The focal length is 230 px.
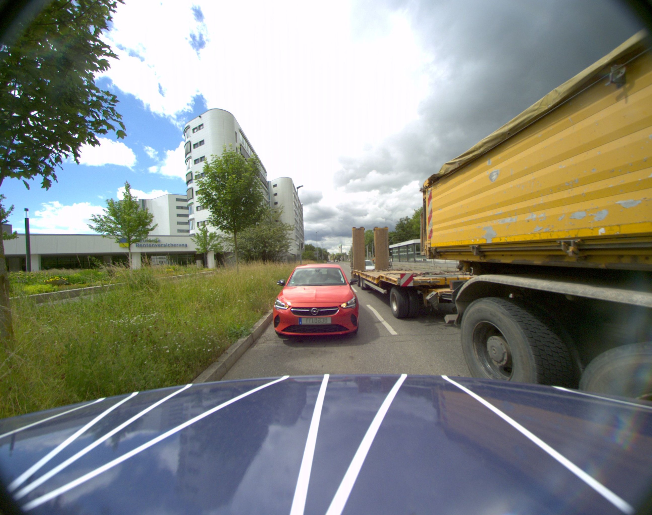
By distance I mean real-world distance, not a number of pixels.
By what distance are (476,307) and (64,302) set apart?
30.6 feet

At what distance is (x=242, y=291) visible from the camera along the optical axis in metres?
7.13

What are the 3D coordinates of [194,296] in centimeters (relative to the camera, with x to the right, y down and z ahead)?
(-370, 102, 640)

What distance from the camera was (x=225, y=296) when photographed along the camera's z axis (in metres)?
6.54

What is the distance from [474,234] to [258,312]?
5.01 m

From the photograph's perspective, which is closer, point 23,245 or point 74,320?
point 74,320

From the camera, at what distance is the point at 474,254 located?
2.39m

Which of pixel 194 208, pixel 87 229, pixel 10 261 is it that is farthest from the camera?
pixel 194 208

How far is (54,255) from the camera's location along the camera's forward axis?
3202 cm

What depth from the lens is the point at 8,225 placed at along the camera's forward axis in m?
13.0

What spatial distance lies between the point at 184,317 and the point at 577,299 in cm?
582

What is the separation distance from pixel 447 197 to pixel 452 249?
67cm

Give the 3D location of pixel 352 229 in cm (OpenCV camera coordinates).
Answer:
(160, -194, 1445)

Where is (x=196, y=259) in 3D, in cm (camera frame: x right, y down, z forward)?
(-2464, -12, 4297)

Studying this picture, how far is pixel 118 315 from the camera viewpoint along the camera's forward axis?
5.03m

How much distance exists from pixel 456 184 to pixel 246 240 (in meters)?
19.7

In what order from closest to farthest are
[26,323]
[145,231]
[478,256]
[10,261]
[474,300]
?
[478,256] → [474,300] → [26,323] → [145,231] → [10,261]

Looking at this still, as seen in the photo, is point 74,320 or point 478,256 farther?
point 74,320

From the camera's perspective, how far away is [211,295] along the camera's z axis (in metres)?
6.26

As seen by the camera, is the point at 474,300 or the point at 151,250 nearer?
the point at 474,300

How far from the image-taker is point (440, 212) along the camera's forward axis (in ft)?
10.2

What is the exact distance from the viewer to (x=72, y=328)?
430cm

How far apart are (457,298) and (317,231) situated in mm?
53900
